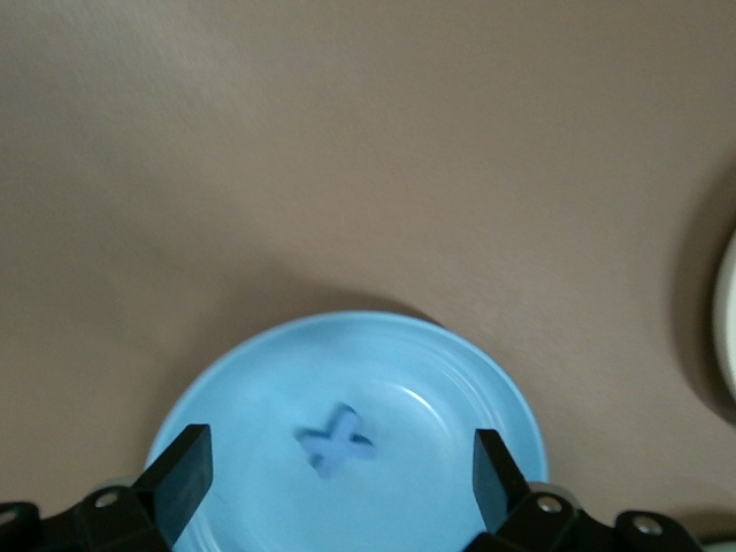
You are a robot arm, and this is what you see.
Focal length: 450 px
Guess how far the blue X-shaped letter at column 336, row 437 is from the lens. It's roughly 22.2 cm from the lens.
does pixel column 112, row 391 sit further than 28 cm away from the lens no
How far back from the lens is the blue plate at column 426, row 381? About 22.9 cm from the camera.
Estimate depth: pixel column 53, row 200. Around 20.1 cm.
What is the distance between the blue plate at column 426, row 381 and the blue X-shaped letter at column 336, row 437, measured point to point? Roughly 5.3 cm in a straight line.
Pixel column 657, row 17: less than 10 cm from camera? no
